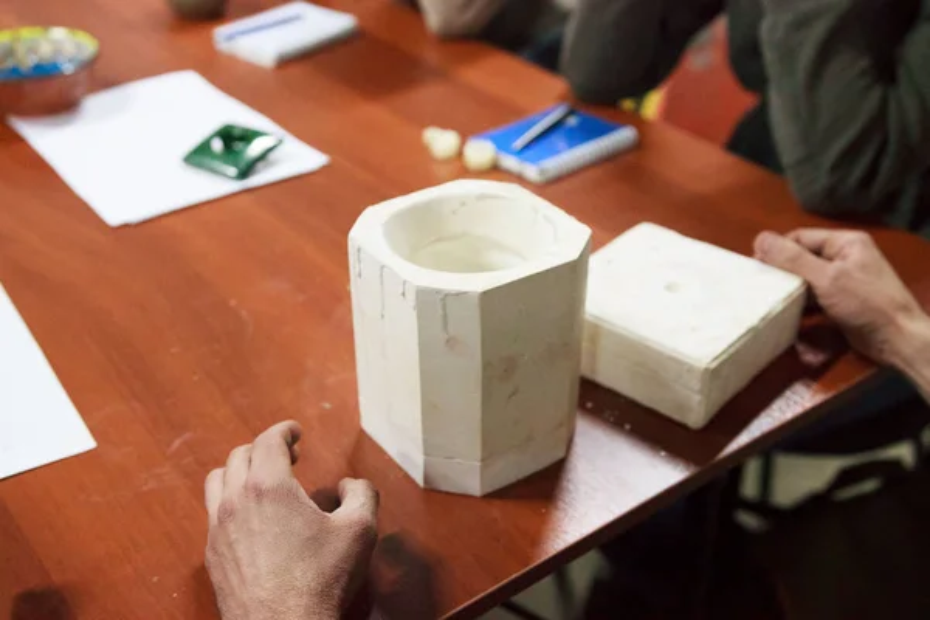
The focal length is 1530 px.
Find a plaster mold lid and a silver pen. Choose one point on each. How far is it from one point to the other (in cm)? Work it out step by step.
Plaster mold lid: at (684, 321), depth ≈ 129.3 cm
Silver pen: at (541, 126), depth ≈ 168.0 cm
Gap in the image plane ≈ 23.5 cm
Depth gap = 168.0 − 129.3 = 38.7 cm
Total distance = √(gap in the image plane² + depth gap²) = √(23.5² + 38.7²) = 45.3 cm
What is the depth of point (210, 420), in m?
1.289
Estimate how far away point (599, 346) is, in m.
1.301
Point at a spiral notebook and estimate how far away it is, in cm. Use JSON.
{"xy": [560, 144], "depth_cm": 165.1}
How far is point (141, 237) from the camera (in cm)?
150.3
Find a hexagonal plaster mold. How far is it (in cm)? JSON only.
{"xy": [470, 332], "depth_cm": 114.9}
